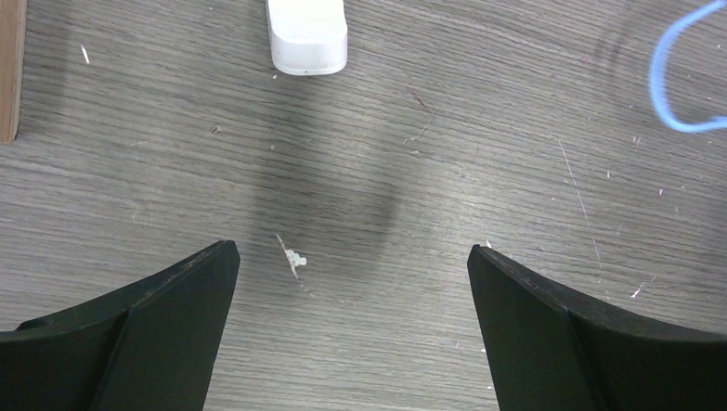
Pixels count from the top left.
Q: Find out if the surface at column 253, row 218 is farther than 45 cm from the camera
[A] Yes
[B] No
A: [B] No
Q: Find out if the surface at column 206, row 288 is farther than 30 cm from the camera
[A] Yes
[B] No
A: [B] No
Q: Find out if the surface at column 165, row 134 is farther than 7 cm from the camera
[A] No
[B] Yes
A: [B] Yes
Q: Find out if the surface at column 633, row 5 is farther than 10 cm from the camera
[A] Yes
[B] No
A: [A] Yes
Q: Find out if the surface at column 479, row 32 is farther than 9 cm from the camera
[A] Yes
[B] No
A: [A] Yes
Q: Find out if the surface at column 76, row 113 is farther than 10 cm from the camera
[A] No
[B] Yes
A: [B] Yes
